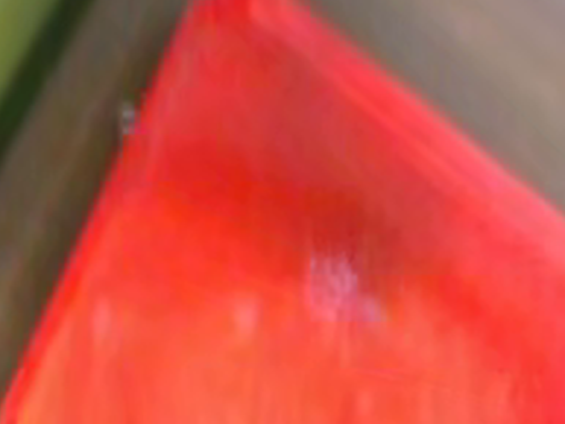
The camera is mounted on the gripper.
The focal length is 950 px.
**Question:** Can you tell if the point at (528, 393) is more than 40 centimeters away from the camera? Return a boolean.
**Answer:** true

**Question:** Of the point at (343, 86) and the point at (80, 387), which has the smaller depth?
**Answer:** the point at (80, 387)

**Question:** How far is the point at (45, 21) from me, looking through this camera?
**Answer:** roughly 43.5 centimeters

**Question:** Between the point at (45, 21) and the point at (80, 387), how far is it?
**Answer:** roughly 16.7 centimeters

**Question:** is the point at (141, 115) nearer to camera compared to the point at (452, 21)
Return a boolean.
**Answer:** true

